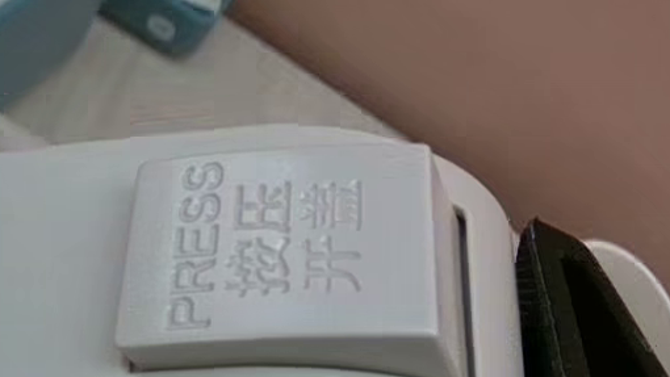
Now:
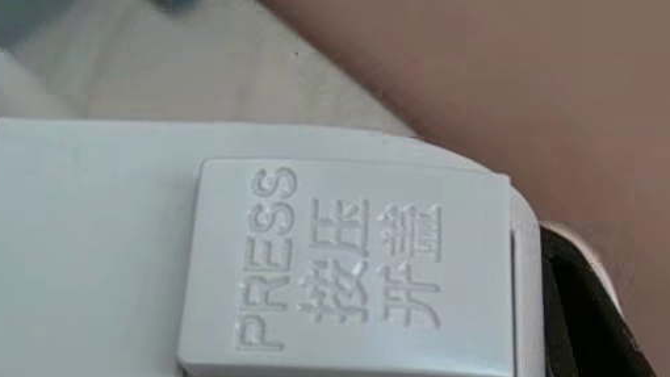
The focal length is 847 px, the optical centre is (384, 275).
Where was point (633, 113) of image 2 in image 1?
[666, 114]
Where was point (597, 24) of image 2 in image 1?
[618, 23]
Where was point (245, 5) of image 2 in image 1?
[249, 47]
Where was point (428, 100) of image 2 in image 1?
[448, 125]
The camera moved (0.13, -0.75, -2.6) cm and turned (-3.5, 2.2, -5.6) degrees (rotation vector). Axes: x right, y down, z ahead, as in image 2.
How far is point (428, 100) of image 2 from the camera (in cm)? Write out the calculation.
Match in image 1: (448, 125)
Lens distortion: small
Without the rotation = (448, 125) rotated by (3.5, -2.2, 5.6) degrees = (433, 77)
Disparity in y = 77 - 100 = -23 px
Pixels from centre = 77 - 275 = -198 px
Depth = (focal length * move down - pixels from centre * move ahead) / disparity = (847 * (-0.75) - (-198) * (-2.6)) / (-23) = (-635.25 - 514.8) / (-23) = -1150.05 / (-23) = 50.0 cm
